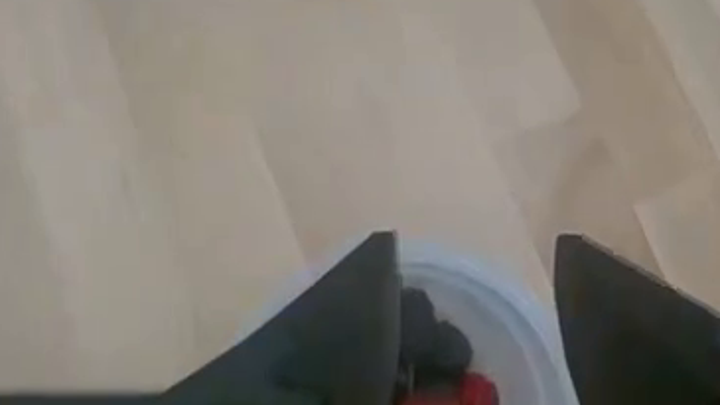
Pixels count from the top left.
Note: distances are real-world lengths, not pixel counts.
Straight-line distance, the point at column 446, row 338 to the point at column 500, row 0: 6.2 in.
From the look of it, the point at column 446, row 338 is 9.6 in from the camera.
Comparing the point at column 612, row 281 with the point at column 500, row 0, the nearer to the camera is the point at column 612, row 281.
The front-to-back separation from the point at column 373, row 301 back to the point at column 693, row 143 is 7.7 in.
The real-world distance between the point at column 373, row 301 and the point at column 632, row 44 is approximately 10.1 in.
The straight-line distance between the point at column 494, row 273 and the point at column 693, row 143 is 4.4 in.
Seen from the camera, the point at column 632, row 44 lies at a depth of 11.3 in.
